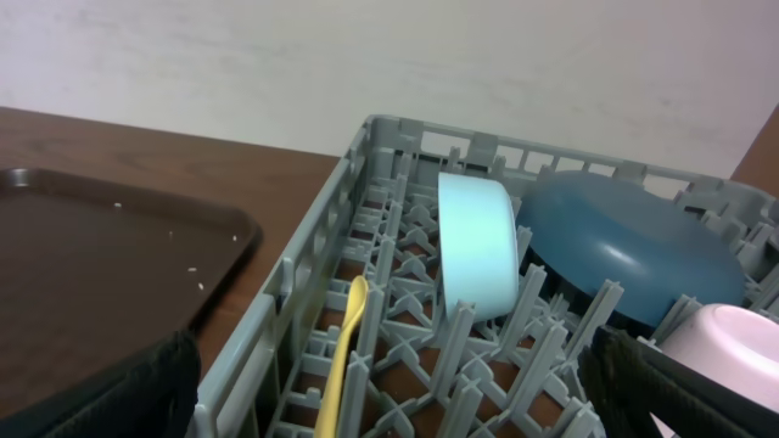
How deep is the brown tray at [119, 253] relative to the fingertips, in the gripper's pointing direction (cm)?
23.5 cm from the fingertips.
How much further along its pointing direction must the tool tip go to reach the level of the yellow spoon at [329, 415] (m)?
0.086 m.
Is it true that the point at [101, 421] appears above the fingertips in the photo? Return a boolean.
False.
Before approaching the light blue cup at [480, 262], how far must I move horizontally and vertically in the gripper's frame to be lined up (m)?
It's 0.059 m right and 0.059 m down.
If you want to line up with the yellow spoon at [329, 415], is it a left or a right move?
Left for the yellow spoon at [329, 415].
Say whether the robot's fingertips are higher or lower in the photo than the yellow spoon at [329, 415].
The robot's fingertips are higher in the photo.
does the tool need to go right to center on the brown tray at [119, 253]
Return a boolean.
False
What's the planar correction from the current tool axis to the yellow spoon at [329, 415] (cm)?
The gripper should go 3.3 cm left and 12.6 cm down.
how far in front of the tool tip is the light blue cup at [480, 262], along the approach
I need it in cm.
I'd say 14.5 cm.
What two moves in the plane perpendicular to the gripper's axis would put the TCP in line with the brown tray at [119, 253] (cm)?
The sideways and vertical offset from the gripper's axis to the brown tray at [119, 253] is 24.2 cm left and 10.6 cm down.
